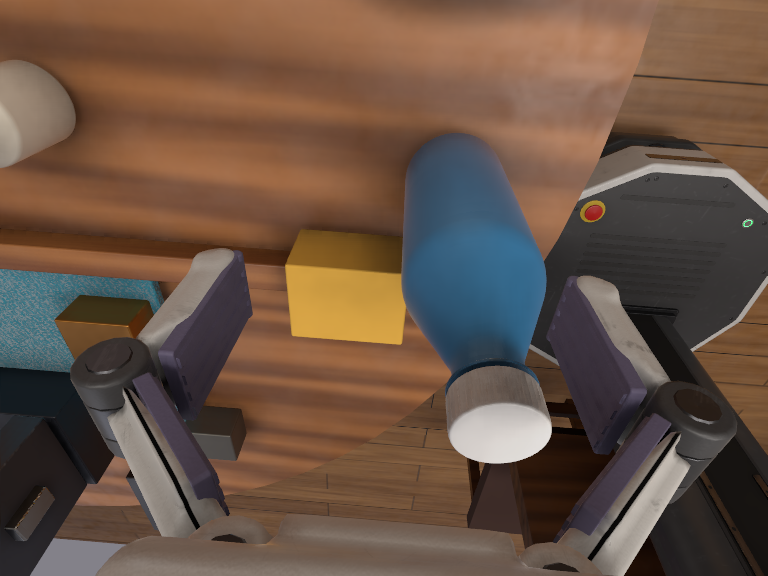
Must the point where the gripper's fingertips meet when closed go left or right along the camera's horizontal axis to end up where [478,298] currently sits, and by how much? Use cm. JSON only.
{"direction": "right", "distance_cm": 3.2}

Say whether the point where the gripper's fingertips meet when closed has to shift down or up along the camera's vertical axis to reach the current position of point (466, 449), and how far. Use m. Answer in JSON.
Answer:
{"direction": "down", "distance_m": 0.054}

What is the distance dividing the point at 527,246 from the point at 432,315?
0.053 metres

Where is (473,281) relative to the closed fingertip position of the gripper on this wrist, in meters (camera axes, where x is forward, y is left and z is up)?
(0.039, -0.031, 0.004)

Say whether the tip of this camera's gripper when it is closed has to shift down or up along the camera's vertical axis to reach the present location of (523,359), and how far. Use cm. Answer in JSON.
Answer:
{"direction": "down", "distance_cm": 2.5}

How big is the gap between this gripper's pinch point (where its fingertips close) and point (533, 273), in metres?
0.078

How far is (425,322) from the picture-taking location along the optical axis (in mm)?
189

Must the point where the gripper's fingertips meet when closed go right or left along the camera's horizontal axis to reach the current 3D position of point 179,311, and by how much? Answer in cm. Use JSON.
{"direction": "left", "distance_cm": 5.5}

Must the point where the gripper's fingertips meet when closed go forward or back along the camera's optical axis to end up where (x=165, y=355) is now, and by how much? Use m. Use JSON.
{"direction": "back", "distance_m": 0.041}

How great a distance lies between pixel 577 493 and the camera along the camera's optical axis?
830 millimetres

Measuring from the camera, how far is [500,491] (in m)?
1.090

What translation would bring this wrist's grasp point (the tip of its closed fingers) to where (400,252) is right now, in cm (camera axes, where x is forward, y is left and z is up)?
(19.5, -0.7, 2.9)

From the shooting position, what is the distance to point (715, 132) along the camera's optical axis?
3.278 ft

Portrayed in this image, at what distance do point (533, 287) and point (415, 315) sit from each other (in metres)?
0.053

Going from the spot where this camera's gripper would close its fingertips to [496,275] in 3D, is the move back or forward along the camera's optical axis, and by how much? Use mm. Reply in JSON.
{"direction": "forward", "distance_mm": 40}

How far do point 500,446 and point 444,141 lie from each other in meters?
0.204

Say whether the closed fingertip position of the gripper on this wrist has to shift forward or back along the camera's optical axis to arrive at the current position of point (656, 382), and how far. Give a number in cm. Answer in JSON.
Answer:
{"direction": "back", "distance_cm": 4.0}

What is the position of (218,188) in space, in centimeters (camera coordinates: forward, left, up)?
(33.6, 12.9, 7.7)

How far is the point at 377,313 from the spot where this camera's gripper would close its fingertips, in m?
0.195

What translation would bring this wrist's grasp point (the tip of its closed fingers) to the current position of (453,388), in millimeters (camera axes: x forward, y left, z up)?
(15, -19, -34)
